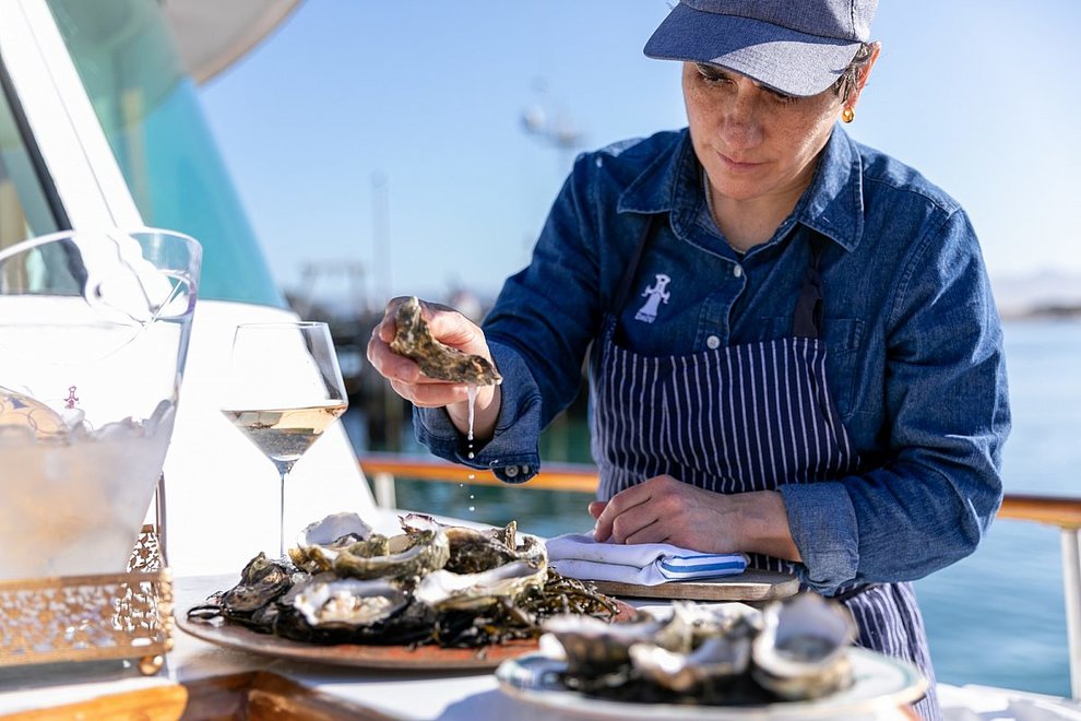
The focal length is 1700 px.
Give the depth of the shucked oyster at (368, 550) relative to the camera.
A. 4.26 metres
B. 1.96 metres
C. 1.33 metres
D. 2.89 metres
C
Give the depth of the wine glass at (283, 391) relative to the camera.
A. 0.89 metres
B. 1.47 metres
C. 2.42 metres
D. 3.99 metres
B
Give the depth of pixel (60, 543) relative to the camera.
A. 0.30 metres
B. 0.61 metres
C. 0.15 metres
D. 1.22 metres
D
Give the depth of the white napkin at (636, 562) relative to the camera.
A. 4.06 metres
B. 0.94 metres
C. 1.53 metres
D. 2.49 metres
C
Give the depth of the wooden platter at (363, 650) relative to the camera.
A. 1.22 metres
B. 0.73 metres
A
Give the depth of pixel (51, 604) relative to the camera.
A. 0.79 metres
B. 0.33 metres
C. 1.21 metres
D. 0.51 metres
C
